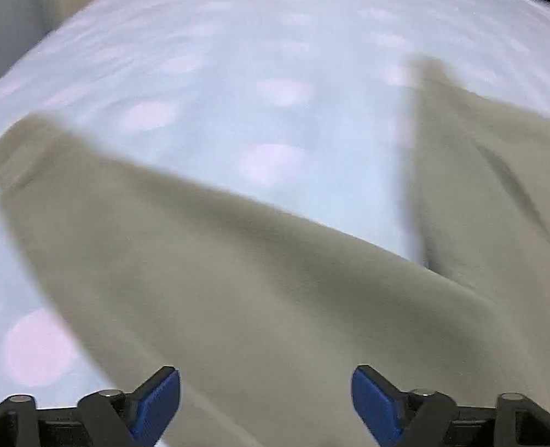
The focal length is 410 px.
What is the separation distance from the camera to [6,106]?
0.520 m

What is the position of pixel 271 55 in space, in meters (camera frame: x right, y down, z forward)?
(-0.005, -0.246, 0.565)

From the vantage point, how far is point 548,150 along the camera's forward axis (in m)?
0.417

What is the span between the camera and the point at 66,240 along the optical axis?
13.10 inches

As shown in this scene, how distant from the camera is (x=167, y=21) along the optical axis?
0.680 metres

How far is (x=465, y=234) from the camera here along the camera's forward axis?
310 millimetres

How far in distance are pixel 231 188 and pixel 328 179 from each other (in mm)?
92

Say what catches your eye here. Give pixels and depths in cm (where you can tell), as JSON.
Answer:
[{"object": "spotted bedsheet", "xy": [210, 92], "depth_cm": 49.2}, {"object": "fleece jacket", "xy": [276, 306]}]

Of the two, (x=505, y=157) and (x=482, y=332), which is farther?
(x=505, y=157)

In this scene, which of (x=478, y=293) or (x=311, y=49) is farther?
(x=311, y=49)

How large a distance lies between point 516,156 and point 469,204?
13.0 centimetres

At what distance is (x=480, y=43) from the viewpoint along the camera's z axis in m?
0.672

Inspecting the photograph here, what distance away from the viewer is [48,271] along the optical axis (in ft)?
1.028

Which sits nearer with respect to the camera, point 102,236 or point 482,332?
point 482,332

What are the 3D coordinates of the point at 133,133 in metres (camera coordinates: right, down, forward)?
(-0.158, -0.104, 0.440)

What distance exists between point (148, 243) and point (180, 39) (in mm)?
434

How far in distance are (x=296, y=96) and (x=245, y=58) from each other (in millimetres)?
125

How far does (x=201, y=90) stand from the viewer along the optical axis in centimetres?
49.7
